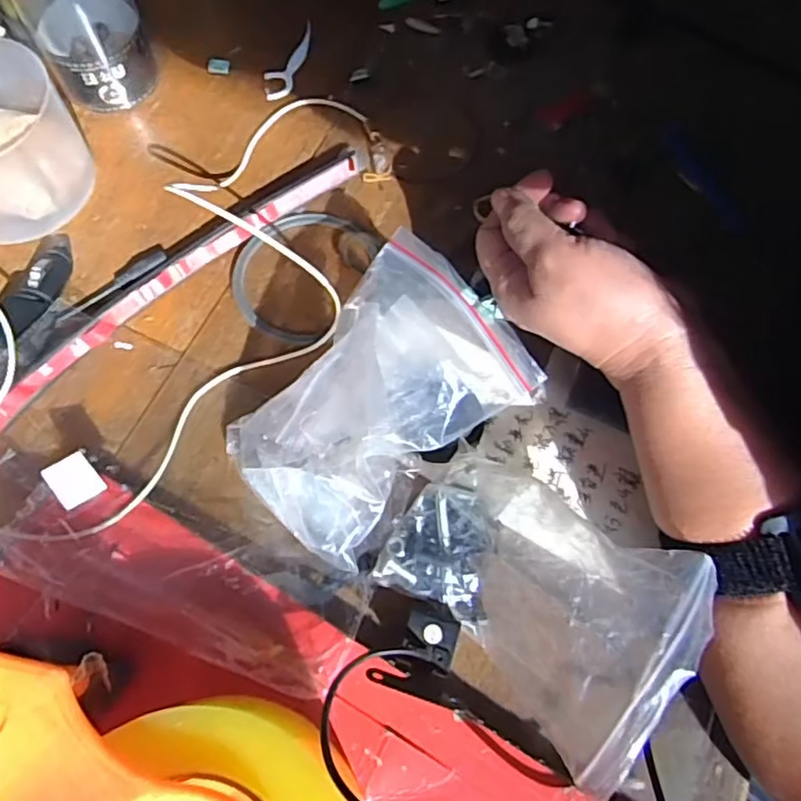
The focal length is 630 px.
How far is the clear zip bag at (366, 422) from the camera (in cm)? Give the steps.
Endpoints: (264, 502), (476, 296)
Physical span ~ 14.2 cm
Span in pixels = sqrt((476 - 264)**2 + (502 - 296)**2) = 296 px
Depth = focal length * physical span / span in pixels = 630 * 14.2 / 296 = 30.2 cm
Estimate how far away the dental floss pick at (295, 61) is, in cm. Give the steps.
Endpoints: (308, 22), (271, 102)
Physical span ~ 6.0 cm
Span in pixels = sqrt((308 - 271)**2 + (102 - 22)**2) = 88 px
Depth = focal length * physical span / span in pixels = 630 * 6.0 / 88 = 43.0 cm
